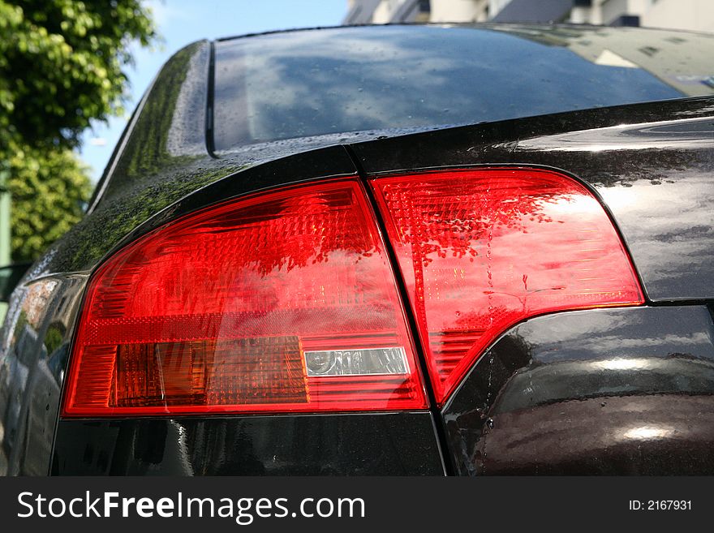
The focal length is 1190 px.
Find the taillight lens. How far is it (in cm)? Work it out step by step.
Location: (248, 314)
Edge pixels: (75, 341), (397, 292)
Apparent span = √((397 − 75)² + (341 − 292)²) = 326 px
Actual span ≈ 25.0 cm
Distance = focal length × actual span ÷ apparent span = 1190 × 25.0 ÷ 326 = 91.3 cm
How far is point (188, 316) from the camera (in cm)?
92.0
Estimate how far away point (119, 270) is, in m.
0.950
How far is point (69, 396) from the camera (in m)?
0.942
